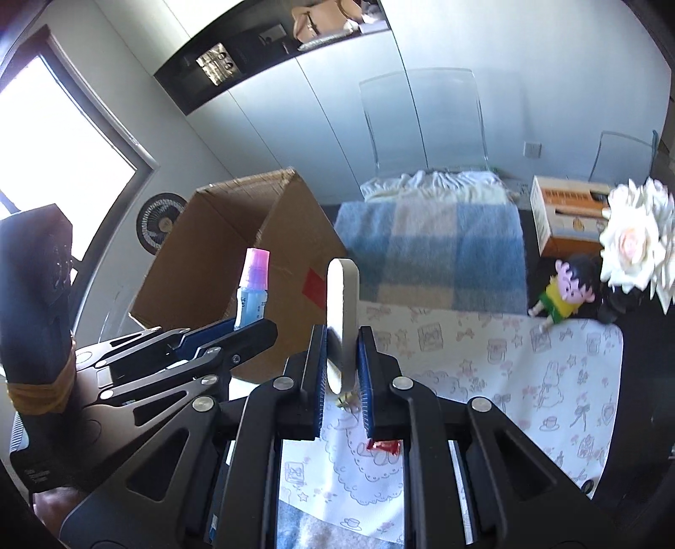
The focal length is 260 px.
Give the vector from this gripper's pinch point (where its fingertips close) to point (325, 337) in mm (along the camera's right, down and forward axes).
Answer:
(-7, -5, -18)

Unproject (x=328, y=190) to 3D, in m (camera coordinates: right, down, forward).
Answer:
(-0.070, -0.483, 1.597)

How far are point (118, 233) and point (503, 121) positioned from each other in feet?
6.268

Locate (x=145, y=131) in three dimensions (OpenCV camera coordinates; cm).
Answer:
(-107.9, -74.9, 99.7)

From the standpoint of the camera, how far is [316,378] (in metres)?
0.082

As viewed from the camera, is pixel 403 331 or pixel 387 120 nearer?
pixel 403 331

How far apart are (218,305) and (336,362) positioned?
1.687 feet

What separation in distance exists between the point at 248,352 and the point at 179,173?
1.572 m

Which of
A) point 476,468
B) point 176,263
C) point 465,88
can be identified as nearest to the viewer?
point 476,468

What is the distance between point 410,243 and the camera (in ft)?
1.558

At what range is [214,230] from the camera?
0.523 metres

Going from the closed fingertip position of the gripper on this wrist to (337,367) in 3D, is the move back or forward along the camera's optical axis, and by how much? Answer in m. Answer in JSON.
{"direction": "back", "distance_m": 0.020}

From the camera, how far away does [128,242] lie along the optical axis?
1019mm

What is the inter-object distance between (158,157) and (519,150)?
190.5cm

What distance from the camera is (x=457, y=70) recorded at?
0.640 metres

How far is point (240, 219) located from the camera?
21.05 inches

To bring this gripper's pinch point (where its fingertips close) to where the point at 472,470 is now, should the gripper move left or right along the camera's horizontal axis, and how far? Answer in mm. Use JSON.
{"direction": "right", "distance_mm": 34}

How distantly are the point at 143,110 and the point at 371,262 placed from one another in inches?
59.79

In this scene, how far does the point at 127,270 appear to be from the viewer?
3.326 feet

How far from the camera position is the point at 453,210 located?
1.559 feet

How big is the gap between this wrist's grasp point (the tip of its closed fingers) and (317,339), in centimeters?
2.6

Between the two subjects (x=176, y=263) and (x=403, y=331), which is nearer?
(x=403, y=331)

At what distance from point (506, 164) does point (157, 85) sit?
1.994 metres

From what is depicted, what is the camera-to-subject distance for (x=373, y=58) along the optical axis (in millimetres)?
789

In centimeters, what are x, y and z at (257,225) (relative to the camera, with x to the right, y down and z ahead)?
(-17.7, -8.9, 53.8)

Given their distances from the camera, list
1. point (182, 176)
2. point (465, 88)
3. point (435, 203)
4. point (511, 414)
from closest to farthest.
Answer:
point (511, 414) → point (435, 203) → point (465, 88) → point (182, 176)

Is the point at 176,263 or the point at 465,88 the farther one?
the point at 465,88
